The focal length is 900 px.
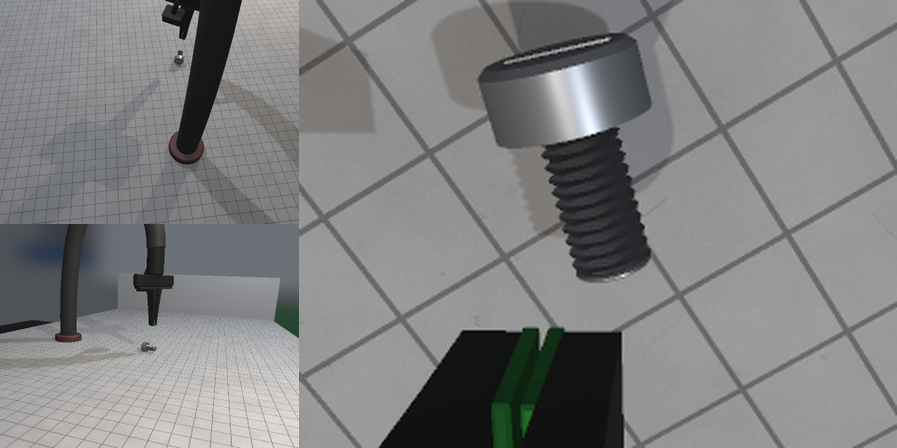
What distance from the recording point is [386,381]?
0.698 feet

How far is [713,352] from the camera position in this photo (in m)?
0.204

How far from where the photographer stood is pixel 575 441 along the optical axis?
3.31 inches

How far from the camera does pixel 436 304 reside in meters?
0.206

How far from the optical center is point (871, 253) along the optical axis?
0.193m

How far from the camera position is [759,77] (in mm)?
182

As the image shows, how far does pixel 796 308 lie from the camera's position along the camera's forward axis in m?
0.199

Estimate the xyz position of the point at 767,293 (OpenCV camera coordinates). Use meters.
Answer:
(0.038, 0.016, 0.198)

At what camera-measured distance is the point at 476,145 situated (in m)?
0.193

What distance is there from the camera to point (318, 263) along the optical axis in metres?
0.205
